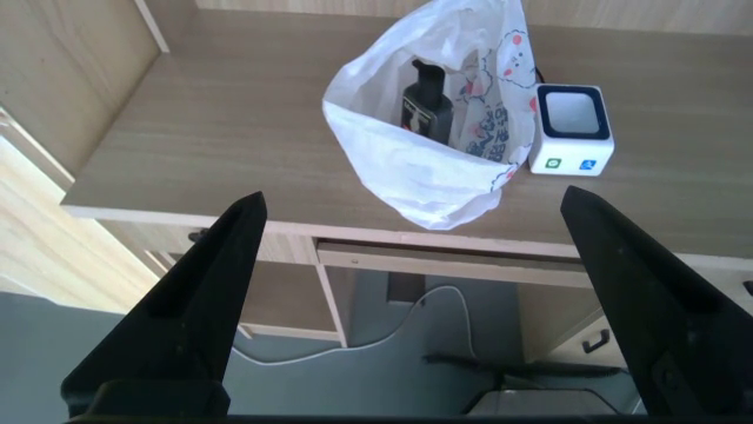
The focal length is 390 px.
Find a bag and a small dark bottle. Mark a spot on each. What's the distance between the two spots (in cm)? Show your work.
Bag: at (438, 181), depth ≈ 43.5 cm
Small dark bottle: at (427, 105), depth ≈ 45.7 cm
Difference in the image plane ≈ 9.2 cm
Depth difference = 45.7 − 43.5 = 2.2 cm
Distance = √(difference in the image plane² + depth difference²) = √(9.2² + 2.2²) = 9.5 cm
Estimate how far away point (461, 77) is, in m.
0.608
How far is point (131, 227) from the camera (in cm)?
56.7
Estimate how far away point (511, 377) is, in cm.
106.9
